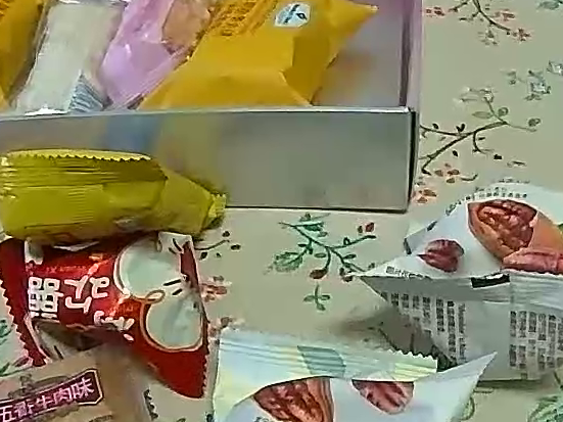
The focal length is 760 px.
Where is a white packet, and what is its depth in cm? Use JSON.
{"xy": [508, 280], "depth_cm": 19.9}
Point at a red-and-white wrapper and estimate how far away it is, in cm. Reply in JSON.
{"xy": [133, 289], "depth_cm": 21.4}
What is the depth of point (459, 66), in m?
0.33
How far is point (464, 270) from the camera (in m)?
0.20
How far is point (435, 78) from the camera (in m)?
0.33
